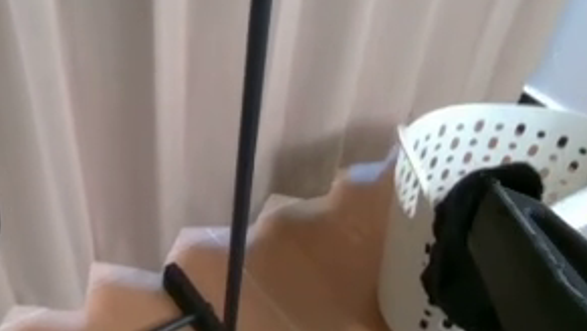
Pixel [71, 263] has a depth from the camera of 102.7 cm.
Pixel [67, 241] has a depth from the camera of 99.2 cm.
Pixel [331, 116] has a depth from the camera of 127.1 cm.
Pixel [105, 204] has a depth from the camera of 109.2 cm.
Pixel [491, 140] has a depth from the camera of 124.3 cm.
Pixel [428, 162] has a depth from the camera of 122.6 cm.
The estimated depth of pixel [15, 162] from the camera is 86.5 cm.
